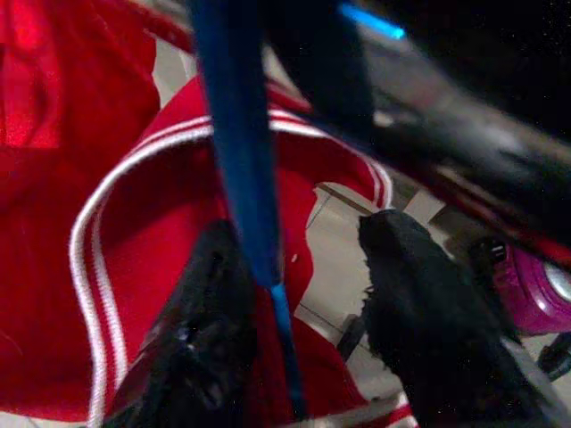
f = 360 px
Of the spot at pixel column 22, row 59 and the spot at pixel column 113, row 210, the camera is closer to the spot at pixel column 113, row 210.
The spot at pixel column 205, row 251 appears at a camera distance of 7.6 cm.
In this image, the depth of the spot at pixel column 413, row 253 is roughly 7.5 cm.
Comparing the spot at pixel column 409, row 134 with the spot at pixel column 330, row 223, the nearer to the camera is the spot at pixel column 409, row 134.
